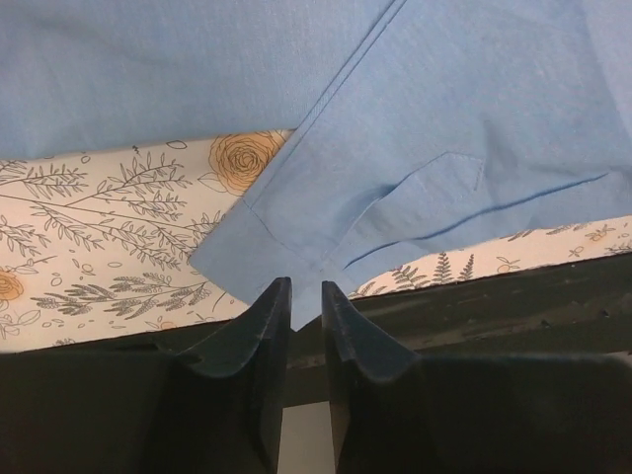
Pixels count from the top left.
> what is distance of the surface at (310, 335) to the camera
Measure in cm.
Approximately 28.6 cm.
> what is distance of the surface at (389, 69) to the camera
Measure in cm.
Approximately 17.8 cm.
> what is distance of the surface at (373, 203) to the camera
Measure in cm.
Approximately 22.2 cm.
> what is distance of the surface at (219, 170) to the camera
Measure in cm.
Approximately 20.1 cm.
